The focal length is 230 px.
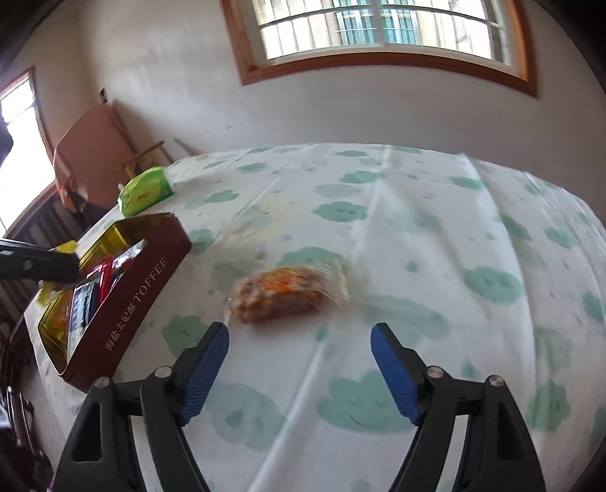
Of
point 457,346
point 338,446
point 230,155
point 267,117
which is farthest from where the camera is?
point 267,117

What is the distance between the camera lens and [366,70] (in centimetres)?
74.4

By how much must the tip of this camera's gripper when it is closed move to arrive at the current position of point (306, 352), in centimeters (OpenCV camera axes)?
(0.4, 2.7, 2.7)

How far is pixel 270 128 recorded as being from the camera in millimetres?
1150

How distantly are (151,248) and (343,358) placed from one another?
0.705 ft

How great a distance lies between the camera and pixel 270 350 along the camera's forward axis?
162 millimetres

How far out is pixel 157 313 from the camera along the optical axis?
0.20 metres

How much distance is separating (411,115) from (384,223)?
93.9 cm

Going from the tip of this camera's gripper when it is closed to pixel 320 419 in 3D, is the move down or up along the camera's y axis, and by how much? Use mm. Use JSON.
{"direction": "down", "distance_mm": 61}

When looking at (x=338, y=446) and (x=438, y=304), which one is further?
(x=438, y=304)

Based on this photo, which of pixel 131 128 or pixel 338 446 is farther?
pixel 131 128

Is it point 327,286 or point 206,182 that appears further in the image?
point 206,182

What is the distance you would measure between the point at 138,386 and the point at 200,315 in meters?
0.14

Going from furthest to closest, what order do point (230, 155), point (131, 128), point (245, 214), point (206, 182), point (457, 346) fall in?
point (131, 128) > point (230, 155) > point (206, 182) > point (245, 214) > point (457, 346)

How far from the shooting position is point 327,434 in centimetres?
11.2

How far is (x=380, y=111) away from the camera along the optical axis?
86.2cm

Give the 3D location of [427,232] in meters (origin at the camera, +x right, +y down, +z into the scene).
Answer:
(0.137, -0.031, 0.219)

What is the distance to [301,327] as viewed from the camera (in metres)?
0.17

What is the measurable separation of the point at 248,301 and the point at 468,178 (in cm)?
37.6

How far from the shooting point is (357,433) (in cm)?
10.8

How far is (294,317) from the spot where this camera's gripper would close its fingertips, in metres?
0.05

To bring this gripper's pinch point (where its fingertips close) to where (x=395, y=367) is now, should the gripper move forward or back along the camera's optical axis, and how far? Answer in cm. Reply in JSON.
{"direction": "back", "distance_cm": 5.0}

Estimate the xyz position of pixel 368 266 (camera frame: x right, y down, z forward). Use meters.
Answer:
(0.063, 0.004, 0.201)

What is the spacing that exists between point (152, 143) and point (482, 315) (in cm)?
231.7

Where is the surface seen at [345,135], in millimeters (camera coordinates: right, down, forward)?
(237, -629, 1020)

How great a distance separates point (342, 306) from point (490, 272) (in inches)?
5.94

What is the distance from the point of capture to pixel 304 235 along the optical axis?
0.25m
